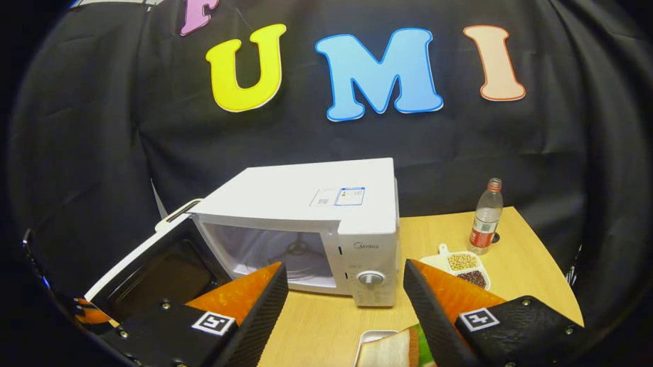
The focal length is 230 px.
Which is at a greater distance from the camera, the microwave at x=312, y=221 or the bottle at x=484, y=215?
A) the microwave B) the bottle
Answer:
B
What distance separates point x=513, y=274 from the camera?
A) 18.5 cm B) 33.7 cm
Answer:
B
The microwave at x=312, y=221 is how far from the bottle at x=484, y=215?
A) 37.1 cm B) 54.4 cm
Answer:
A
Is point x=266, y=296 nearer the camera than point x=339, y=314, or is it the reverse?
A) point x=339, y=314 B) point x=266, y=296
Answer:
B
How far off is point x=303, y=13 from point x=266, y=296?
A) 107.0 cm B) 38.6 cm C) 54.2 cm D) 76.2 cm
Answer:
D
